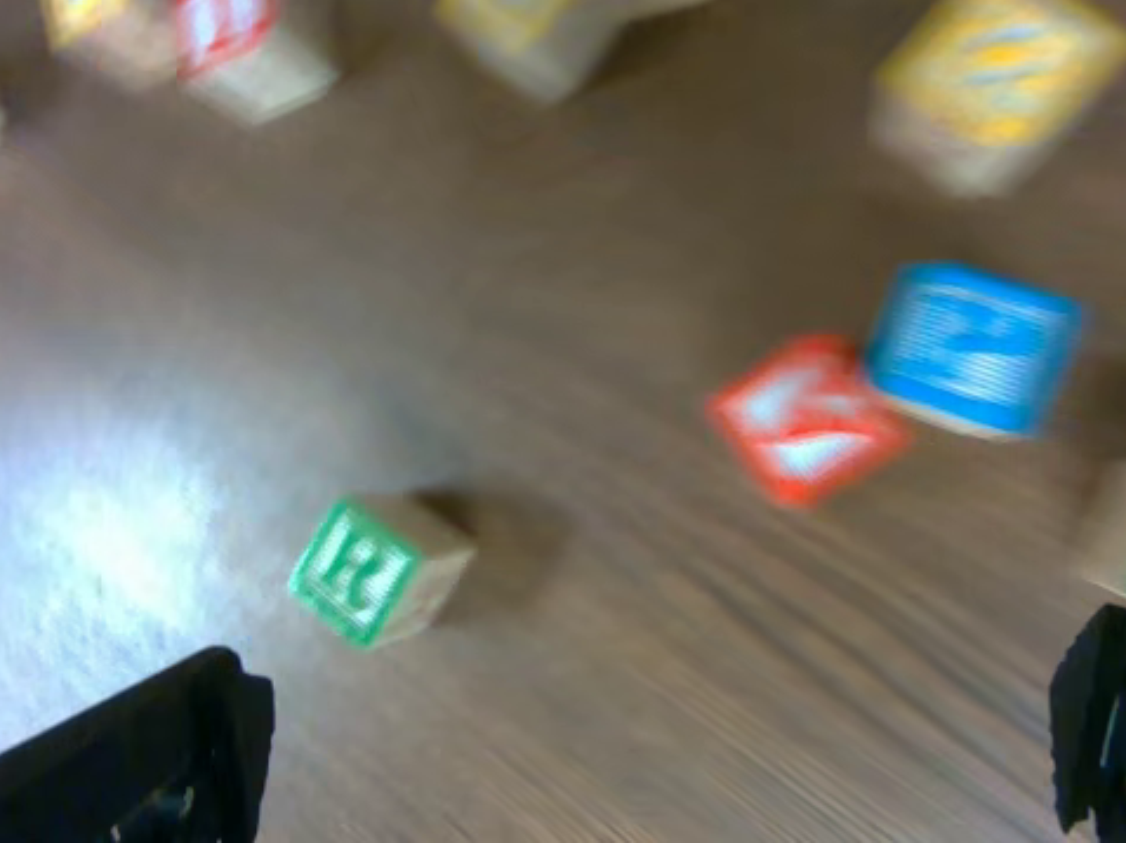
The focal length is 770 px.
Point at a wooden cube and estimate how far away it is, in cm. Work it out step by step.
Pixel: (385, 559)
Edges: (339, 634), (419, 506)
Apparent size = sqrt((419 - 339)^2 + (634 - 506)^2) = 151 px
Actual size ≈ 4.1 cm
Distance = focal length * actual size / apparent size = 770 * 4.1 / 151 = 20.9 cm
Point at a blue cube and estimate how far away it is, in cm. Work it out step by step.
Pixel: (976, 335)
Edges: (946, 424), (993, 276)
Apparent size = sqrt((993 - 946)^2 + (424 - 276)^2) = 155 px
Actual size ≈ 3.4 cm
Distance = focal length * actual size / apparent size = 770 * 3.4 / 155 = 16.9 cm
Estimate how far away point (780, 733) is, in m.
0.197
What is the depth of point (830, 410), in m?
0.171
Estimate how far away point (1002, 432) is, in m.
0.162
